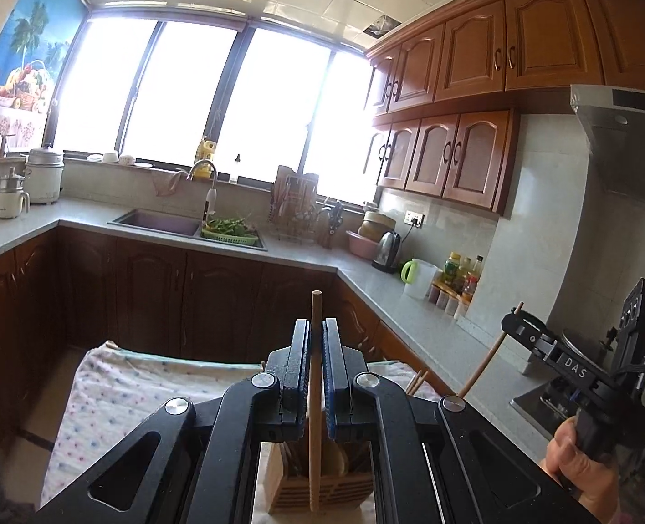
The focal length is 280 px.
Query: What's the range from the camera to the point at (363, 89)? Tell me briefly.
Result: The point at (363, 89) appears at a camera distance of 1.72 metres.
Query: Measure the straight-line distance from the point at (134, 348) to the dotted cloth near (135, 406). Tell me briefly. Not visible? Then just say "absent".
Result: The straight-line distance between the point at (134, 348) and the dotted cloth near (135, 406) is 1.07 metres.
